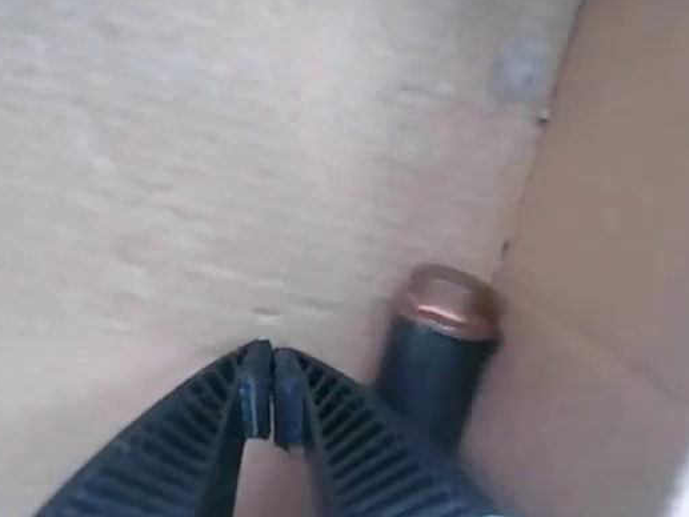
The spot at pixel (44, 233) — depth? 5.3 inches
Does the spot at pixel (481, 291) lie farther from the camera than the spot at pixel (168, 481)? yes
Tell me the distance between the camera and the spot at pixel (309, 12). 5.0 inches
